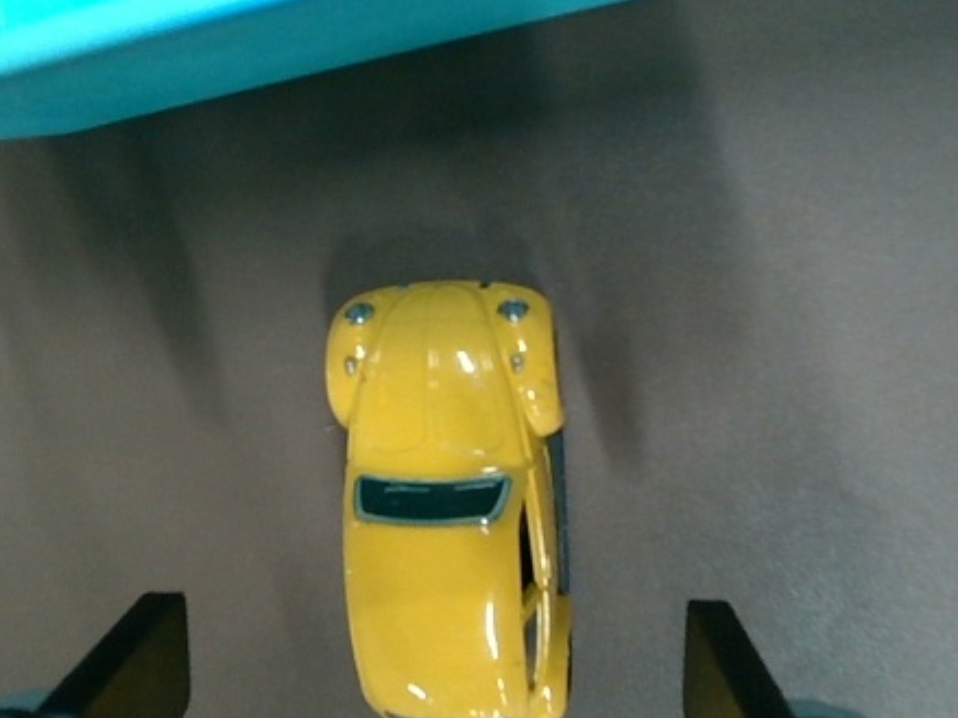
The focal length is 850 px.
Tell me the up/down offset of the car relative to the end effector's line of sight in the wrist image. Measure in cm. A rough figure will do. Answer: Moving 3 cm up aligns it.
